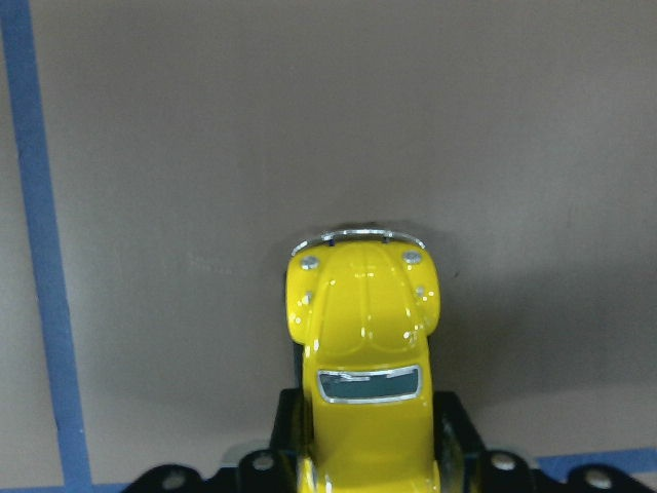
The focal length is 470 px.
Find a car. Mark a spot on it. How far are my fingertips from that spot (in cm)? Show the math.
Where the fingertips would meet: at (368, 418), depth ≈ 16.0 cm
Car: at (361, 287), depth ≈ 14.9 cm
Forward = object depth - fingertip depth = 14.9 - 16.0 = -1.1 cm
Right of the fingertips ≈ -0.3 cm
Down from the fingertips ≈ -4.5 cm
Total distance = √(forward² + right² + down²) = √((-1.1)² + (-0.3)² + (-4.5)²) = 4.6 cm
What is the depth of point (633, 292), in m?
0.166
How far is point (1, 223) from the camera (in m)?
0.156
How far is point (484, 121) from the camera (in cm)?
15.6
